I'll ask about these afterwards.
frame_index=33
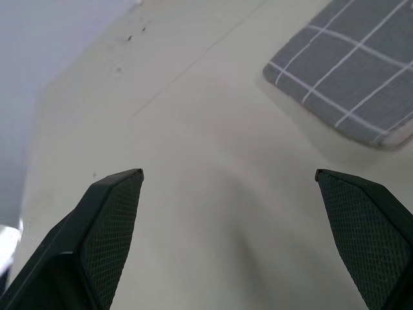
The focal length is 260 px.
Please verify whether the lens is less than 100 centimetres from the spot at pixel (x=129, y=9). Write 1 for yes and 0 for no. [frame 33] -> 1
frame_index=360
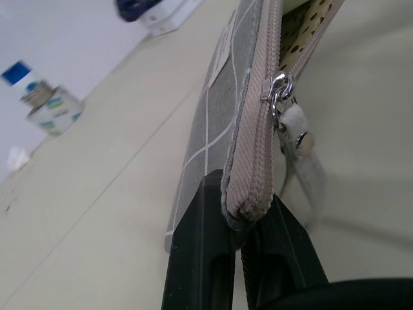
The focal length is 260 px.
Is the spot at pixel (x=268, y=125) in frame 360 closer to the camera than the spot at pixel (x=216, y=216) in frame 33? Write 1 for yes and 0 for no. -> 1
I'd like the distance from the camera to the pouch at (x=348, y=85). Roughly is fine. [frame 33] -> around 16 centimetres
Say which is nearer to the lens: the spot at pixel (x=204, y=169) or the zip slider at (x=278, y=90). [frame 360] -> the zip slider at (x=278, y=90)
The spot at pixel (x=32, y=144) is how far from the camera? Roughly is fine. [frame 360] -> around 53 centimetres
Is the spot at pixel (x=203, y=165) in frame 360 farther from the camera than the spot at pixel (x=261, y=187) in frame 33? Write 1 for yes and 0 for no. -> 0
